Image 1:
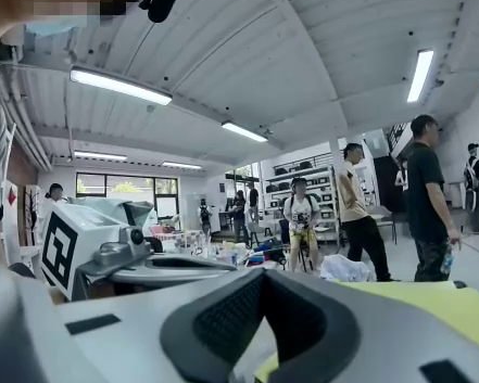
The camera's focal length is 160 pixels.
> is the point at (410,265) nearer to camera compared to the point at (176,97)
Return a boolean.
true
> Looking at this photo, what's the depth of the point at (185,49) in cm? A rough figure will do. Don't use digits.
one hundred forty-six centimetres
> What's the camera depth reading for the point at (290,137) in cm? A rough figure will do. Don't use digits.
three hundred ninety-five centimetres
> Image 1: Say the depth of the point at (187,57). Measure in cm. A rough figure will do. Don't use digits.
one hundred fifty-nine centimetres
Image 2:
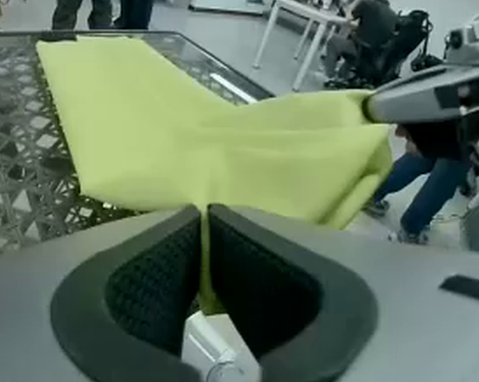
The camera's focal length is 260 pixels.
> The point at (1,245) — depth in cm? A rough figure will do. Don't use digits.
twenty centimetres
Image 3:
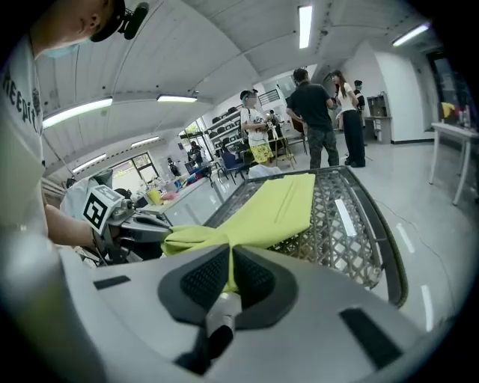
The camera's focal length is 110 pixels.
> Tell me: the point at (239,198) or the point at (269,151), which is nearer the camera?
the point at (239,198)
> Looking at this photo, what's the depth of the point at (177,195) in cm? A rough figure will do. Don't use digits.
seventy-one centimetres
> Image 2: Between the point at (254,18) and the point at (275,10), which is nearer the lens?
the point at (275,10)
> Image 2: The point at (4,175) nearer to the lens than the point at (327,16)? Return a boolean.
true
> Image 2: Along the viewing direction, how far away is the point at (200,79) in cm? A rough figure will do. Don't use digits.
fifty-four centimetres
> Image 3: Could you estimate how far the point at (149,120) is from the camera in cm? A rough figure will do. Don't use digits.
two hundred sixty-seven centimetres
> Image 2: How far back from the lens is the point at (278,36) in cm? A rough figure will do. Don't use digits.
three hundred eighty-nine centimetres
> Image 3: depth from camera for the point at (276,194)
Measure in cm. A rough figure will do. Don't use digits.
forty-four centimetres
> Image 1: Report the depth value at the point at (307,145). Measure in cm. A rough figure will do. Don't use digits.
three hundred ninety-nine centimetres
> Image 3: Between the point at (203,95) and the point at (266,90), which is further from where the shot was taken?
the point at (266,90)
